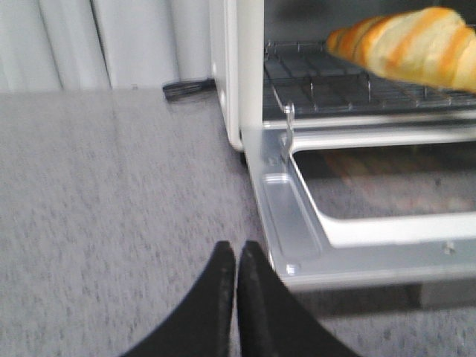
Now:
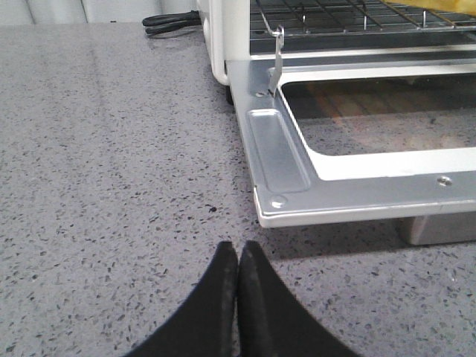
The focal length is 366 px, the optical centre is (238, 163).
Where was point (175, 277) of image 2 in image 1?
hidden
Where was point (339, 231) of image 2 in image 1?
[351, 294]
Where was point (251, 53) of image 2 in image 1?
[263, 121]
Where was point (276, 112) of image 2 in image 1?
[288, 178]
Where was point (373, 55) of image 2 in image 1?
[378, 124]
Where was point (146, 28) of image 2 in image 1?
[166, 94]
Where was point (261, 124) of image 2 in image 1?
[274, 189]
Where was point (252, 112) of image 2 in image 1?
[266, 178]
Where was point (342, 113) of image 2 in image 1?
[350, 173]
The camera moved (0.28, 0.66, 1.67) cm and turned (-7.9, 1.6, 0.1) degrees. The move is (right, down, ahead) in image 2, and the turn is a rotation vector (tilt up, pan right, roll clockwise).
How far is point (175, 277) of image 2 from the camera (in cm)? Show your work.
Same point in image 1: hidden, so can't triangulate
Estimated depth: about 16.8 cm
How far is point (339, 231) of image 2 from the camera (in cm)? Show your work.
Same point in image 1: (351, 294)
Lens distortion: small
Without the rotation = (351, 294) rotated by (7.9, -1.6, -0.1) degrees = (336, 238)
Disparity in y = 238 - 231 = 7 px, too small to triangulate
Estimated depth: about 18.7 cm
